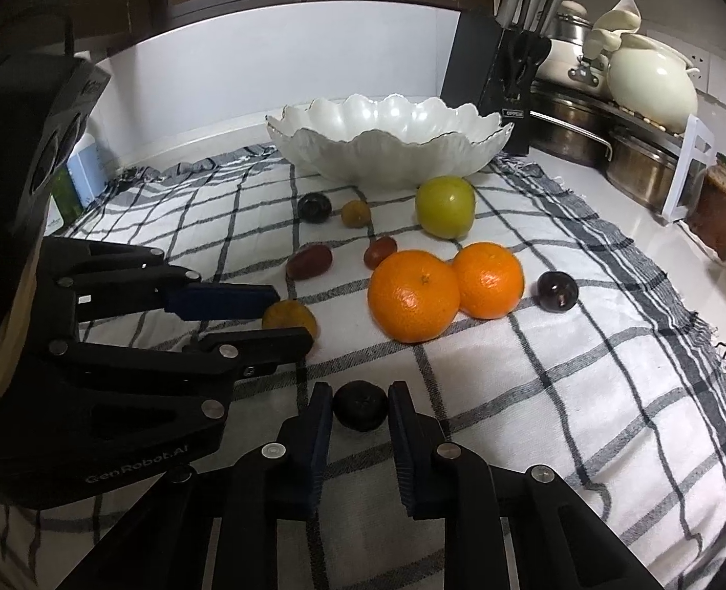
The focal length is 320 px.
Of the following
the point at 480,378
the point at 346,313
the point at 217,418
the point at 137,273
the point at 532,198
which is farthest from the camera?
the point at 532,198

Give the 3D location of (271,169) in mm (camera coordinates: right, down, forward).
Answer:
(-116, -159, 366)

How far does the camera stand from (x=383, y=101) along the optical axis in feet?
1.40

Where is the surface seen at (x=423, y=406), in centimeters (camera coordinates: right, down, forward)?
(2.7, 5.0, 13.4)

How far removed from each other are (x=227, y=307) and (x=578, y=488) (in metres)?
0.18

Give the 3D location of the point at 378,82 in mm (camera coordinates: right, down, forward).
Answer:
(27, -368, 456)

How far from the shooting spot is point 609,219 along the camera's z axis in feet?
0.90

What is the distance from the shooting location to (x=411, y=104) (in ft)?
1.38

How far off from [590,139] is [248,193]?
529mm

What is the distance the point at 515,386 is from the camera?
0.14 meters

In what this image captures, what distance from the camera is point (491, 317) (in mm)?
163

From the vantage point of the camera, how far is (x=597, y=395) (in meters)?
0.13

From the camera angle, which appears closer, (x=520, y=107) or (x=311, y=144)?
(x=311, y=144)

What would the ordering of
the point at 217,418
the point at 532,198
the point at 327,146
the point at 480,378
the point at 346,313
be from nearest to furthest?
the point at 217,418 < the point at 480,378 < the point at 346,313 < the point at 327,146 < the point at 532,198

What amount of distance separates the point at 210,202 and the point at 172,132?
23.4 centimetres

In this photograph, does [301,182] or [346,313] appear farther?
[301,182]

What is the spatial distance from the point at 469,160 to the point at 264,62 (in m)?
0.37

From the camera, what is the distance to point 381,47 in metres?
0.41

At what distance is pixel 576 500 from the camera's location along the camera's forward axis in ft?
0.16

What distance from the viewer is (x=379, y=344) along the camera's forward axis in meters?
0.16

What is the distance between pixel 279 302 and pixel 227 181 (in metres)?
0.28

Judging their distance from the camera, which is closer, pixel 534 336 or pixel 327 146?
pixel 534 336

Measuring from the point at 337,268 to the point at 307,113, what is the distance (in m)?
0.30
